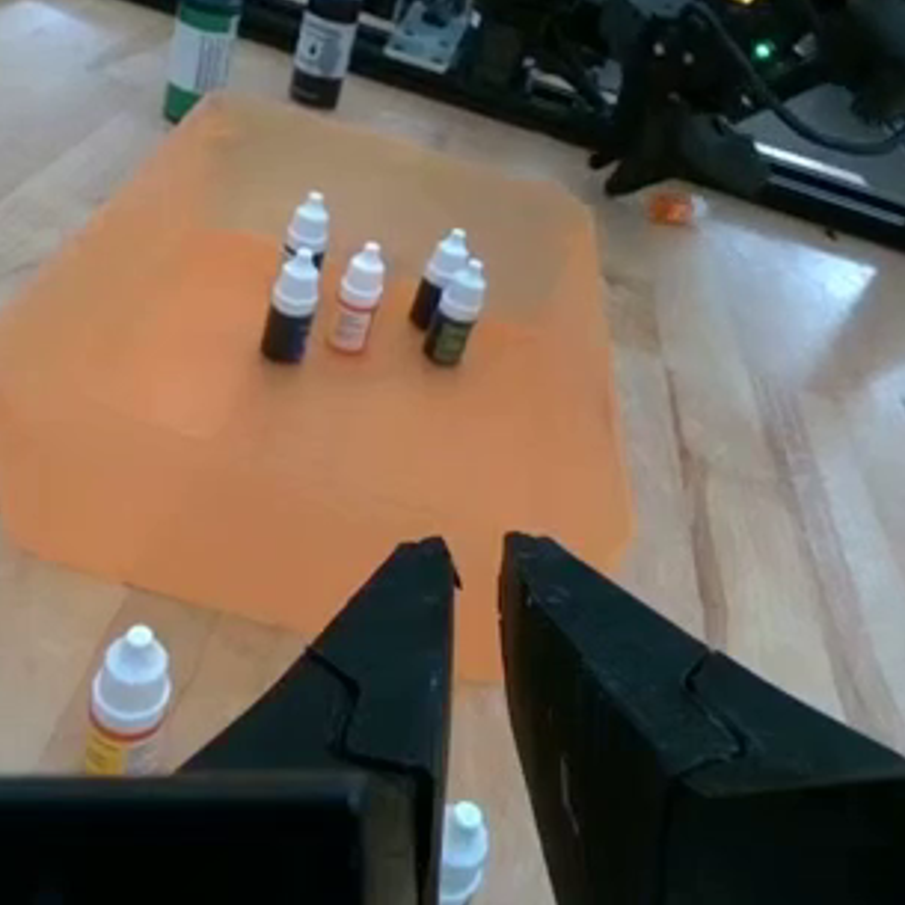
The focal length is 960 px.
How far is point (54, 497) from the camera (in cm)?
28.0
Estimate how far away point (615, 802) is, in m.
0.068
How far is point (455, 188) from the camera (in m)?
0.462
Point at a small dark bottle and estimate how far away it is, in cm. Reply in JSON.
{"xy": [295, 292], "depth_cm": 38.3}
